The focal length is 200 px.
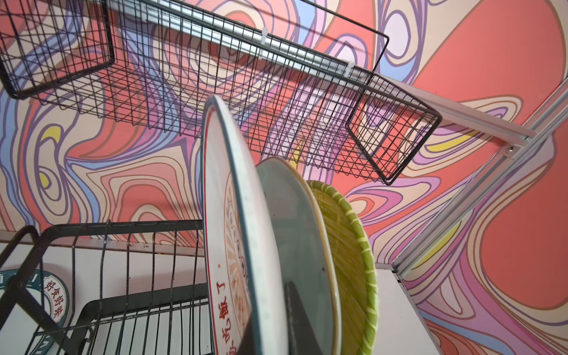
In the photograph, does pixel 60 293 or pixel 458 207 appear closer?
pixel 60 293

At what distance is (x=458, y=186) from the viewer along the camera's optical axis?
54.7cm

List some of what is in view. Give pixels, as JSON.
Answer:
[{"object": "upright sunburst plate", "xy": [235, 217]}]

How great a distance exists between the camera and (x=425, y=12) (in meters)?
0.334

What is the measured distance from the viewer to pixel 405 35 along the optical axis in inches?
13.65

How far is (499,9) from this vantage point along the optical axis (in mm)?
344

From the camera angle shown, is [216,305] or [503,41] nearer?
[216,305]

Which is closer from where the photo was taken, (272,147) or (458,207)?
(272,147)

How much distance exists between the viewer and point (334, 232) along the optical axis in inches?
7.43

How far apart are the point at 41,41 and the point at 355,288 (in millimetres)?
488

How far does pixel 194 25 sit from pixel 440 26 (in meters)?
0.383

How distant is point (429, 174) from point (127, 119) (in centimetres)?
65.9

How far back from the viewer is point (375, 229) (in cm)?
60.2

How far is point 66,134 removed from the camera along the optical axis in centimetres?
33.9

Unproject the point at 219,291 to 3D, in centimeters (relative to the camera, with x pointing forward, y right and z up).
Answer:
(17.4, -5.6, -9.2)

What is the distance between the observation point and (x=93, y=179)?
38.8 cm

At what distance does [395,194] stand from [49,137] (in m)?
0.732

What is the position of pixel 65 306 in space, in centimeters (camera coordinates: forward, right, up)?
(32.8, -37.4, -20.7)
